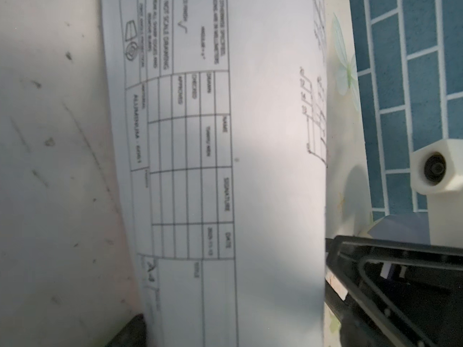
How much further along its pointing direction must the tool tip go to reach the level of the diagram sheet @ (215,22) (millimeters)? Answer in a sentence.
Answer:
In the gripper's forward direction, the gap from the tips to the diagram sheet measures 28 millimeters.
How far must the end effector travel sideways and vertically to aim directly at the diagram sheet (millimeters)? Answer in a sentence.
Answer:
The alignment correction needed for the diagram sheet in the gripper frame is 8 millimeters to the left and 97 millimeters up.
